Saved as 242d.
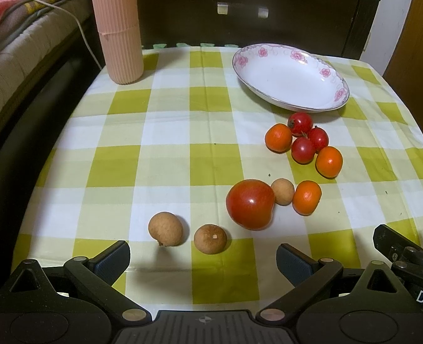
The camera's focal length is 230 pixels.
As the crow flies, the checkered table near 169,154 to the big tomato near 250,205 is eleven centimetres.
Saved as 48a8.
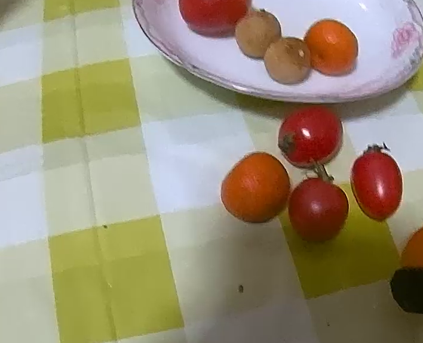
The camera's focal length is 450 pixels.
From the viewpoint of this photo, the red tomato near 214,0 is twenty-five centimetres away.
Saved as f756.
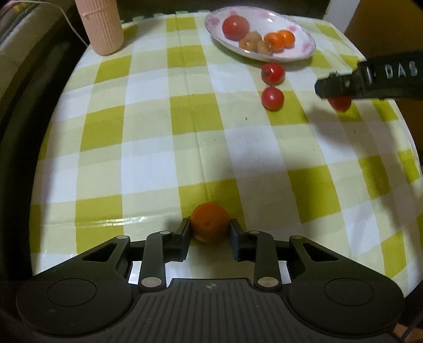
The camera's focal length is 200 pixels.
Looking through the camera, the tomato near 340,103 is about thirteen centimetres away.
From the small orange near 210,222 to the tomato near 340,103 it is fourteen centimetres.
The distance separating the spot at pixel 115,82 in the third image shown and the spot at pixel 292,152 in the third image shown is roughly twenty-four centimetres.
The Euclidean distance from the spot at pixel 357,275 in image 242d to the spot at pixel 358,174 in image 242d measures twenty-one centimetres.
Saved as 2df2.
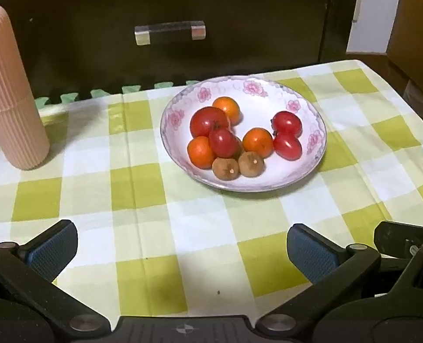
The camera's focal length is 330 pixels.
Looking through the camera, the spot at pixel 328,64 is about forty-seven centimetres away.
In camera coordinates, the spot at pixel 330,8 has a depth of forty centimetres.
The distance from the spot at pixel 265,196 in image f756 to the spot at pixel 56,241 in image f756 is twenty-two centimetres.
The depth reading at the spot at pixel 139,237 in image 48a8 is twenty centimetres.
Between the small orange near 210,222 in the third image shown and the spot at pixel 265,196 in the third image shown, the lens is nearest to the small orange near 210,222 in the third image shown.
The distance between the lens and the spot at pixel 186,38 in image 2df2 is thirty-nine centimetres.
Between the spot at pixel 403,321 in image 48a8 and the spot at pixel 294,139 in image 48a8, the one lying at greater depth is the spot at pixel 294,139 in image 48a8.
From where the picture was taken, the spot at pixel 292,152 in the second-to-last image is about twenty centimetres away.
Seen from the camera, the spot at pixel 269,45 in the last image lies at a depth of forty-four centimetres.
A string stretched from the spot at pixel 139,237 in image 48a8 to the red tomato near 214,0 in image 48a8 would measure fourteen centimetres.
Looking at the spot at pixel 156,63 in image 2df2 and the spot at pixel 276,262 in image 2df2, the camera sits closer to the spot at pixel 276,262 in image 2df2.
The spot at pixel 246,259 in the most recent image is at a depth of twenty-eight centimetres.
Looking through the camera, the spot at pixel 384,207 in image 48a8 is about twenty centimetres away.
